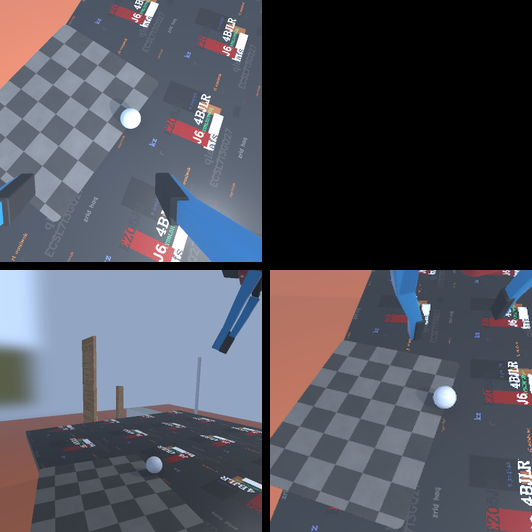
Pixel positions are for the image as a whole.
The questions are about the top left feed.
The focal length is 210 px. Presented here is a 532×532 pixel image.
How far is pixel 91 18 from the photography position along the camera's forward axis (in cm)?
52.8

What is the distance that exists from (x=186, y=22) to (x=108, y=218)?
1.680 feet

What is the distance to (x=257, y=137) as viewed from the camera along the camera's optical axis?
48.1 centimetres

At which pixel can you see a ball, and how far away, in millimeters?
(130, 118), 414 millimeters

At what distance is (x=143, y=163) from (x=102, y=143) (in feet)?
0.312

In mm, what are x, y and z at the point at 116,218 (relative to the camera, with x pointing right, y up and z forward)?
(-28, -169, 396)

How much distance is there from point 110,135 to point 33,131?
166 mm

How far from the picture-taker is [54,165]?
409 millimetres

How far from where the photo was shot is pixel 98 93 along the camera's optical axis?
46.6 cm

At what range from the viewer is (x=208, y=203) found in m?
0.426

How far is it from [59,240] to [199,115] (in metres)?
0.385

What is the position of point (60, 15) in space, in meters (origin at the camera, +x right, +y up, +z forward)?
(-0.530, 0.865, 1.505)

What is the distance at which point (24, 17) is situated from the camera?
1465 mm

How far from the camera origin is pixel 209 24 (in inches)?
22.08

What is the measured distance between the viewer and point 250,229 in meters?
0.421
